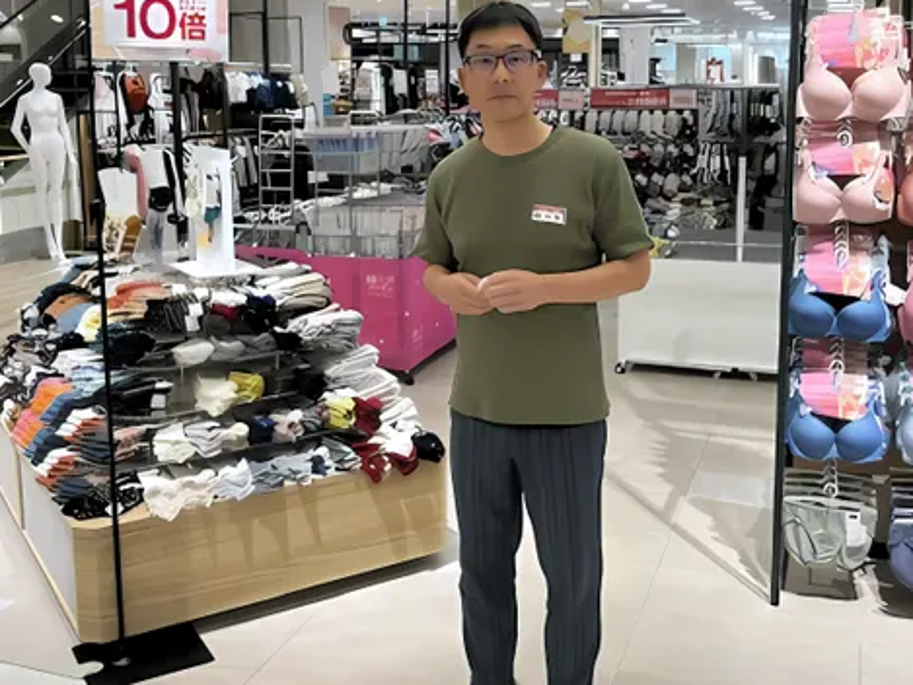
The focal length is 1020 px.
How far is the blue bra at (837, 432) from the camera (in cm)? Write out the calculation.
Opposite edges: (785, 431), (890, 431)
True span ≈ 31.8 cm
Span in the image = 890 - 785 = 105 px
Distance = focal length · true span / span in the image = 1020 · 31.8 / 105 = 308.9 cm
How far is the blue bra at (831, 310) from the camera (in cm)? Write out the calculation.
Opposite edges: (787, 306), (891, 314)
True span ≈ 31.6 cm
Span in the image = √((891 - 787)² + (314 - 306)²) = 104 px
Distance = focal length · true span / span in the image = 1020 · 31.6 / 104 = 309.9 cm
